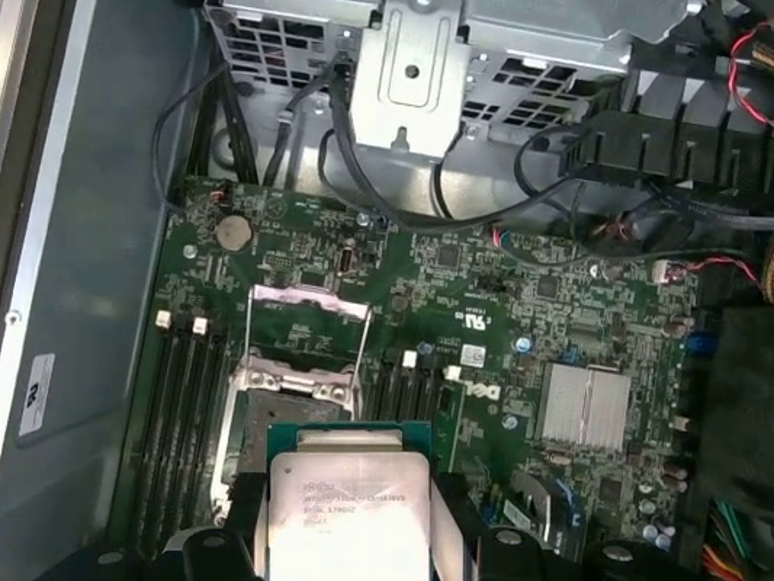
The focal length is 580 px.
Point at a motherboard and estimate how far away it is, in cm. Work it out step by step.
Position in the image: (299, 311)
Edge pixels: (139, 361), (672, 450)
Size in the image = sqrt((672 - 139)^2 + (450 - 361)^2) = 540 px
Actual size: about 30.3 cm
Depth = focal length * actual size / size in the image = 580 * 30.3 / 540 = 32.5 cm
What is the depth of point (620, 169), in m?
0.257
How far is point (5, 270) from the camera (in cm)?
18.1
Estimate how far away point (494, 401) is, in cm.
32.2
